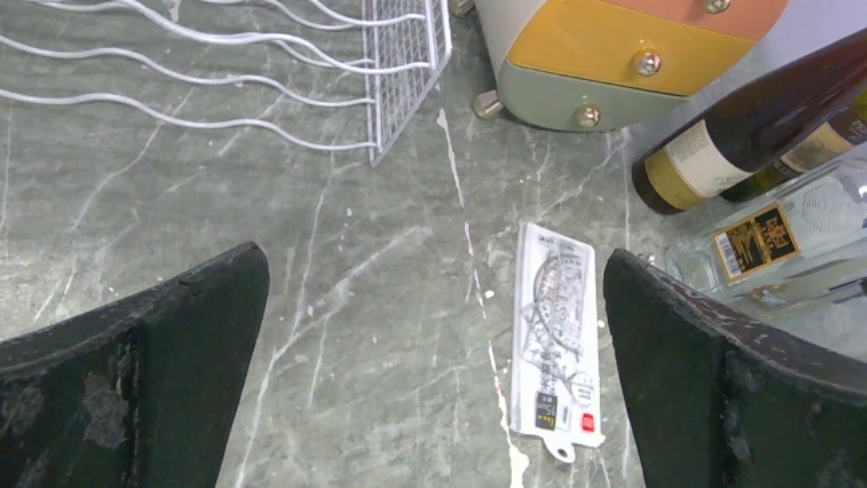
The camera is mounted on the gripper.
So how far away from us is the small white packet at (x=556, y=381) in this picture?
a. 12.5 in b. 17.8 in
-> b
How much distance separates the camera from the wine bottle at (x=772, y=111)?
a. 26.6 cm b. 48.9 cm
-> b
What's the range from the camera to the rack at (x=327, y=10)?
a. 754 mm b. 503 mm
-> b
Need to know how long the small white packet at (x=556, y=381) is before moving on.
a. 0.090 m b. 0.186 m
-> b
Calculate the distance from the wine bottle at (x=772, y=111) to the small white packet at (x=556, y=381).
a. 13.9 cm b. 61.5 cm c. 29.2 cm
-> c
